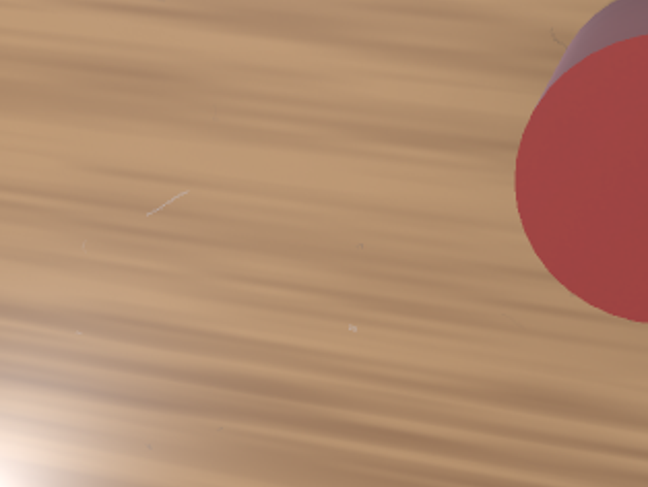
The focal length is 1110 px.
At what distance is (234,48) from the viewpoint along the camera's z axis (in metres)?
0.22

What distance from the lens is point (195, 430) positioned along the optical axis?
0.26 metres

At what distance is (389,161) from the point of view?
0.22 metres

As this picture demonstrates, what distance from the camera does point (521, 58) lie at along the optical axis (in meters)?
0.20

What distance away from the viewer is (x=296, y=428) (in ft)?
0.81

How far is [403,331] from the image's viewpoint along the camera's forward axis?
231mm
